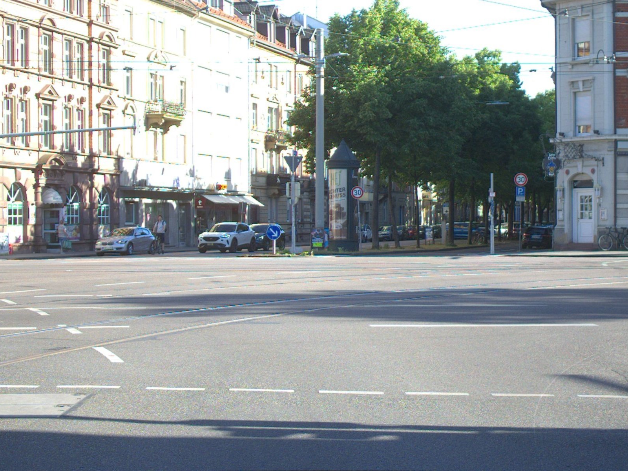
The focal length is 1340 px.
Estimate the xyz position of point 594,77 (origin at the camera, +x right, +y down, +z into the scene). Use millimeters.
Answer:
(12172, -6805, 58389)

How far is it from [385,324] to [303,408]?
7374mm

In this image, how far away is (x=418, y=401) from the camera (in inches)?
417

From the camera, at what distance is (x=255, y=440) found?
8.76m

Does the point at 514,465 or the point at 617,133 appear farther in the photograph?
the point at 617,133

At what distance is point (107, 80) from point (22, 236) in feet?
39.3

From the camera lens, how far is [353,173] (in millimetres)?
65037

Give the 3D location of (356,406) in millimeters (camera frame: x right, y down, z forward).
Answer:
(317, 1276, 10139)

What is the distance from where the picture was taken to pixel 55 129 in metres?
58.0

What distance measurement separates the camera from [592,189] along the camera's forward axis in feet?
194

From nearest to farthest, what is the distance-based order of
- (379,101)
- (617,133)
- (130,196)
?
(617,133) → (379,101) → (130,196)

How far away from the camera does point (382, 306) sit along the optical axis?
20157mm

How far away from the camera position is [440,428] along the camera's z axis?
9250 mm

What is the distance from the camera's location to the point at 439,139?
226ft

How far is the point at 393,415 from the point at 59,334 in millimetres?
6579

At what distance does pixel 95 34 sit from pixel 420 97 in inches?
712

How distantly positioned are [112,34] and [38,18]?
26.4 ft

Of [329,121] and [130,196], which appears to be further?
[130,196]

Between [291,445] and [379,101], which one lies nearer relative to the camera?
[291,445]

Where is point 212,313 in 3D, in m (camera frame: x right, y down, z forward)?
(-1.41, 1.08, 18.87)

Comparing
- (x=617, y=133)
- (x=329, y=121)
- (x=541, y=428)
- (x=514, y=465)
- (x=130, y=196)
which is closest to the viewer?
(x=514, y=465)

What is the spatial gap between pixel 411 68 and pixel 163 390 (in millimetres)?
60368

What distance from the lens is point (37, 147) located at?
66659 millimetres
